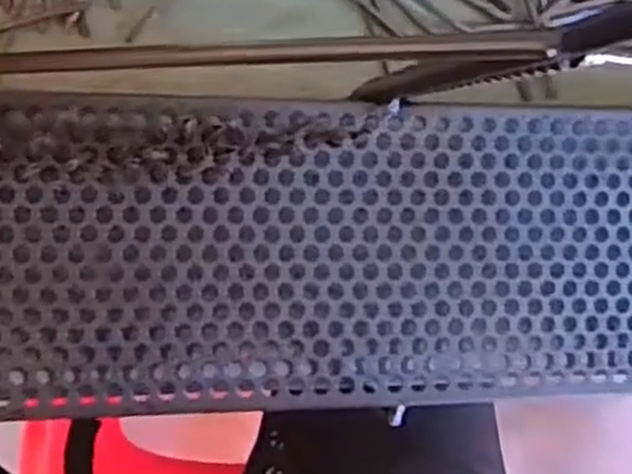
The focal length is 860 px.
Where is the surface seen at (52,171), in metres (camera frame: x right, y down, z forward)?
(-0.115, -0.029, 0.367)

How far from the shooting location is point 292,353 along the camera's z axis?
1.317 feet

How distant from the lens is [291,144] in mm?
394

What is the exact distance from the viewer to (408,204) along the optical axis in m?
0.411

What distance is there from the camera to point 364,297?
1.339 feet

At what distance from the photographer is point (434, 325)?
1.368ft

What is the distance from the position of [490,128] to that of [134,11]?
0.639 feet

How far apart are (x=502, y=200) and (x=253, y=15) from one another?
163 millimetres

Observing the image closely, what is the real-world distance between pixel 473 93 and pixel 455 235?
129 millimetres

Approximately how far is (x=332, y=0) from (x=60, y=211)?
7.55 inches

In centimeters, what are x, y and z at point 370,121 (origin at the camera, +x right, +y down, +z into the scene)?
(2.5, -5.5, 40.3)

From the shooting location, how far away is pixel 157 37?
1.480 feet

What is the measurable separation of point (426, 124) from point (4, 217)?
0.198 meters

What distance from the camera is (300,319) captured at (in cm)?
40.1

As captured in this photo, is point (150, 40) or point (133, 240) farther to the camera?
point (150, 40)

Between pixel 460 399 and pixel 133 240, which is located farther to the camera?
pixel 460 399

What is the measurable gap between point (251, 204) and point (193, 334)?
0.210 ft

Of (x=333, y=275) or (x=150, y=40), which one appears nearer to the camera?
(x=333, y=275)

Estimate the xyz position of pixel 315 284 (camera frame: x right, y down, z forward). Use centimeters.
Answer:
(-0.1, 2.1, 40.2)

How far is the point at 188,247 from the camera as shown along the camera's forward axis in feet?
1.262

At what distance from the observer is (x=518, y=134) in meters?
0.423
